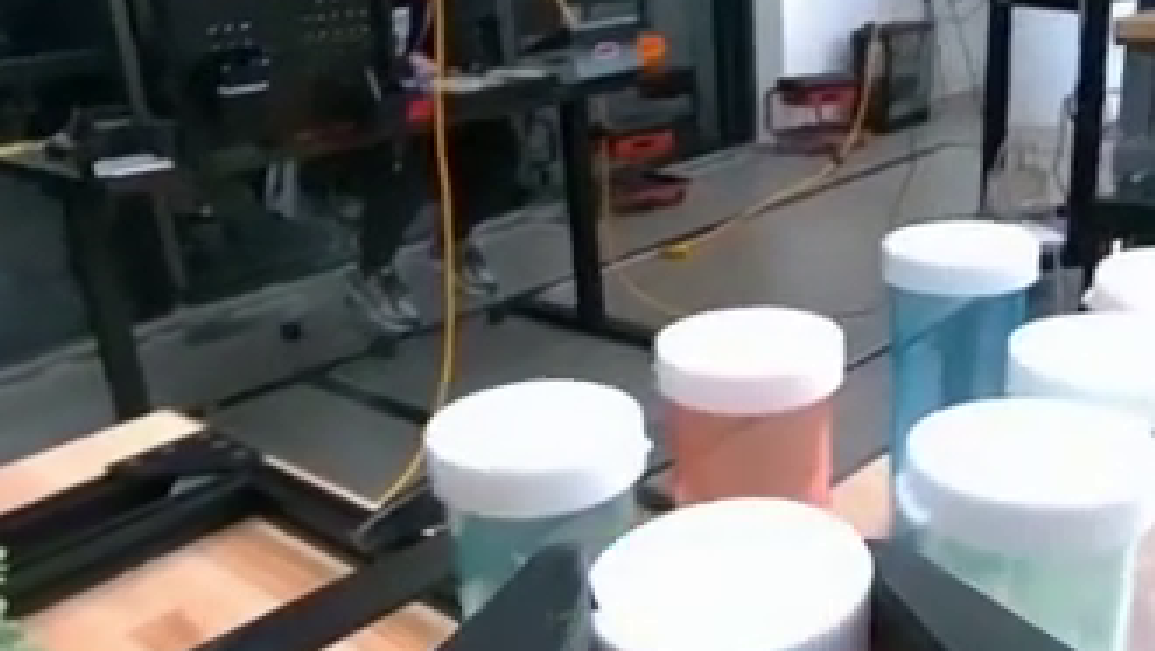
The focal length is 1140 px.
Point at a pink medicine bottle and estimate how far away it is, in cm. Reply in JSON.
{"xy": [747, 358], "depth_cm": 15.8}
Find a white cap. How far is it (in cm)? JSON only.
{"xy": [729, 582], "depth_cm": 9.9}
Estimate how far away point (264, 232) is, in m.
3.57
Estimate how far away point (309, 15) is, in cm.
221.1
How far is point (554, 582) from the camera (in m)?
0.10
